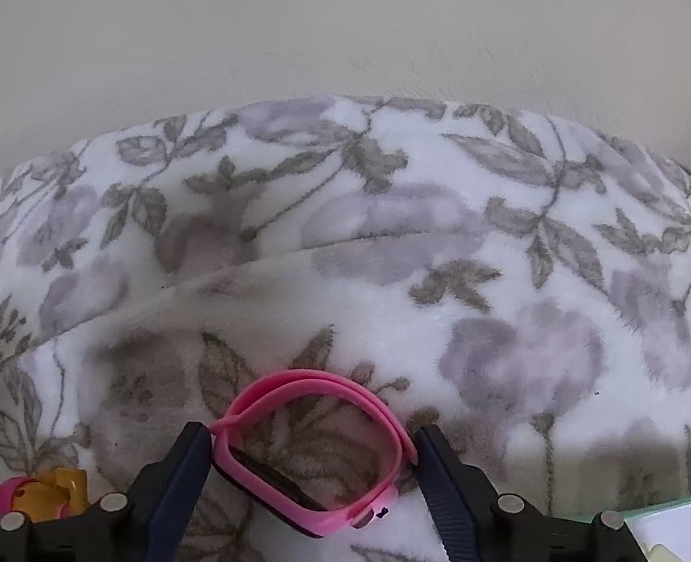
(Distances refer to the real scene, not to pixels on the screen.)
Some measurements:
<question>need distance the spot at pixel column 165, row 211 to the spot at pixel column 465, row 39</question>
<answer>19.6 cm.</answer>
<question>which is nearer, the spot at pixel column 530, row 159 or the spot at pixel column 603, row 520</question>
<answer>The spot at pixel column 603, row 520.</answer>
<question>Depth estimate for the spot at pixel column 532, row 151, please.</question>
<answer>17.9 cm.</answer>
